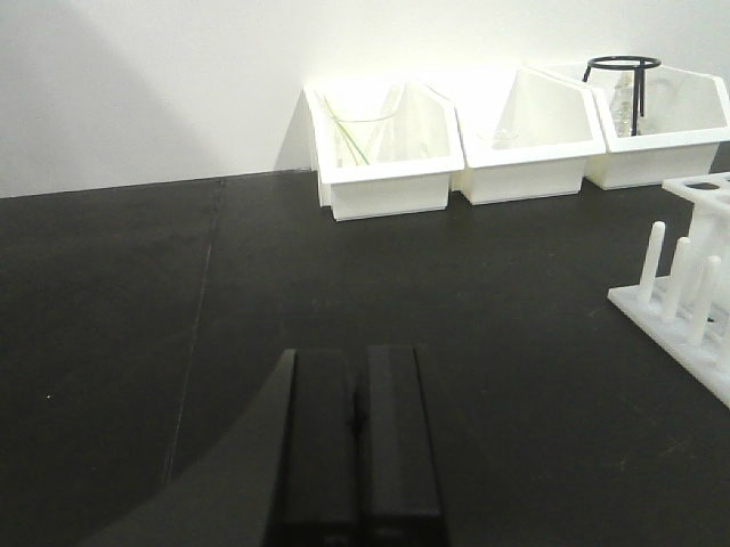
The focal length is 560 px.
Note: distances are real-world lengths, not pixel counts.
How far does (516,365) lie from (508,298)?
8.9cm

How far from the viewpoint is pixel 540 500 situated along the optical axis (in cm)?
29.0

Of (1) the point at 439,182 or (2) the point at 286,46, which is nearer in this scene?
(1) the point at 439,182

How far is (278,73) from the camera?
29.66 inches

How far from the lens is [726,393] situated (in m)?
0.346

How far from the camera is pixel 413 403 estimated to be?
9.3 centimetres

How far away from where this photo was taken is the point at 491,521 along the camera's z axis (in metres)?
0.068

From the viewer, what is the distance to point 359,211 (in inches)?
24.61

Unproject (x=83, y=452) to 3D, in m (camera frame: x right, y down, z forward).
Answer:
(-0.163, 0.124, 0.343)

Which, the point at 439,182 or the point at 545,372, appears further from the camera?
the point at 439,182

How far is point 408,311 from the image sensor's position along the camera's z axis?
458 mm

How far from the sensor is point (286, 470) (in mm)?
78

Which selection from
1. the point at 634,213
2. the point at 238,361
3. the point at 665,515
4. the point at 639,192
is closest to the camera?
the point at 665,515

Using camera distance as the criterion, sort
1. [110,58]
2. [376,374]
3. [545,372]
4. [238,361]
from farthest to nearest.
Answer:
[110,58], [238,361], [545,372], [376,374]

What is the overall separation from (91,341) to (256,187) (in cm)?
34.7

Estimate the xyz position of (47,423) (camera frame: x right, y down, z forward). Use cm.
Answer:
(-19.9, 11.4, 36.8)

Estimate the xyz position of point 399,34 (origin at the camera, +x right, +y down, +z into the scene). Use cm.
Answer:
(6.3, -28.7, 75.3)

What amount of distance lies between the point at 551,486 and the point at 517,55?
0.643 m

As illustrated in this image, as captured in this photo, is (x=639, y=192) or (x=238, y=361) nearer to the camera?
(x=238, y=361)

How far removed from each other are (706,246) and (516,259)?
164 mm

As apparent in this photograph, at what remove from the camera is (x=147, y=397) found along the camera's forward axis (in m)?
0.386

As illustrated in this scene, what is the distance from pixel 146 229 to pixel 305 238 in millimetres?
191

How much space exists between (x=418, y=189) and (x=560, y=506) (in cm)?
38.6
